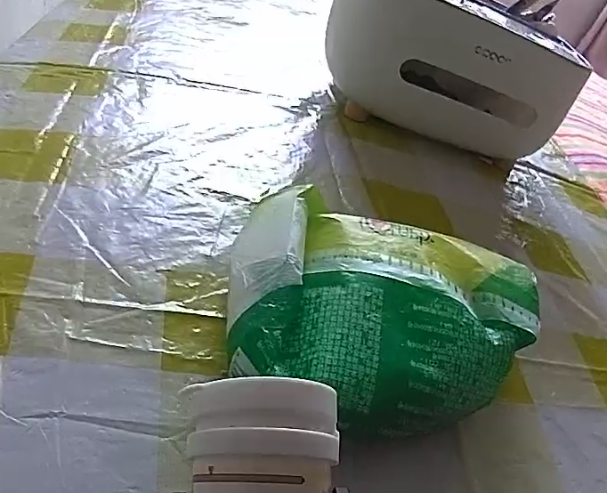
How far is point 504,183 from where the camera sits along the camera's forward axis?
0.43 m

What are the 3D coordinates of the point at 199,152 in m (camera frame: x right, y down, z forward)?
(-0.059, -0.057, 0.316)

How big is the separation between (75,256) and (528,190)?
36.0cm

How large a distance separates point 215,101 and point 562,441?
30.5 cm

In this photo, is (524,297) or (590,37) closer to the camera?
(524,297)

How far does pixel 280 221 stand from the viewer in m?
0.21

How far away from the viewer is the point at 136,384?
0.18 m

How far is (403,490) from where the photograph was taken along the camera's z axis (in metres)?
0.18

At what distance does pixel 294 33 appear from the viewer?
0.58m

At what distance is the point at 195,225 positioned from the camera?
260 millimetres

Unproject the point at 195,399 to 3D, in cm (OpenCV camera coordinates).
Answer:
(-2.1, 3.0, 10.4)

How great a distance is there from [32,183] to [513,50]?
12.69 inches

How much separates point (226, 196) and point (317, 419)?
19.9cm

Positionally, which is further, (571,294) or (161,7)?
(161,7)

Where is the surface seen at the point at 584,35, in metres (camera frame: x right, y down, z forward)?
(1.477, -1.205, 2.508)

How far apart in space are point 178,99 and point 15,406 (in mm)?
261

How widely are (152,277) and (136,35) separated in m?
0.33

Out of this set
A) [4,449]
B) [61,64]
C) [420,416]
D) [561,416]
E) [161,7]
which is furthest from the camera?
[161,7]

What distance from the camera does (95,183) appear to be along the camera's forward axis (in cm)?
26.6

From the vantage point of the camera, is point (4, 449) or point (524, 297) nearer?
point (4, 449)

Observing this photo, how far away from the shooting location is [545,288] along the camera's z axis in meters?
0.32

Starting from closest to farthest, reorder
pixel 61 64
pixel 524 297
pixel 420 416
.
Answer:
pixel 420 416
pixel 524 297
pixel 61 64

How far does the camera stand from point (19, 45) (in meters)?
0.39
